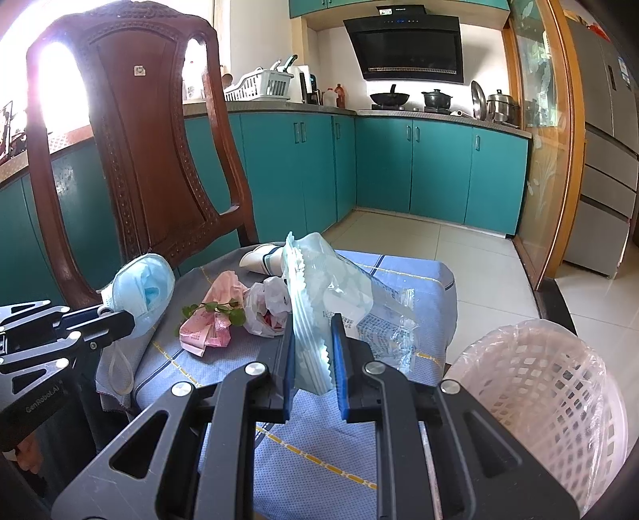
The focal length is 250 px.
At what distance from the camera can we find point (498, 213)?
1378 mm

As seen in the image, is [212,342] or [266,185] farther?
[266,185]

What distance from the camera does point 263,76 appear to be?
83.6cm

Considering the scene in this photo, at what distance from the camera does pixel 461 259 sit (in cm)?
125.6

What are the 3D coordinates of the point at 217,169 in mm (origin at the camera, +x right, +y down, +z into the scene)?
(-328, -298, 727)

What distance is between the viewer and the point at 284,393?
0.070m

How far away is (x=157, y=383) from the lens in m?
0.228

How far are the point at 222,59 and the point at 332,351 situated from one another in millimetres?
1809

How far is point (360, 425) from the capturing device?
7.31 inches

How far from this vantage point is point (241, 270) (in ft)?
1.464

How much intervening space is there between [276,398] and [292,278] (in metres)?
0.059

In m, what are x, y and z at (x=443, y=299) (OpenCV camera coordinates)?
(0.193, 0.060, 0.334)

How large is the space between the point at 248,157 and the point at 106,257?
0.610 metres

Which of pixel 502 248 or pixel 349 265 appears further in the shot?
pixel 502 248

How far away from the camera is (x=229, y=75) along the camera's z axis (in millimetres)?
1146

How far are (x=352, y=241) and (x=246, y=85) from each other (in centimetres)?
106.3

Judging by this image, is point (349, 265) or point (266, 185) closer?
point (349, 265)
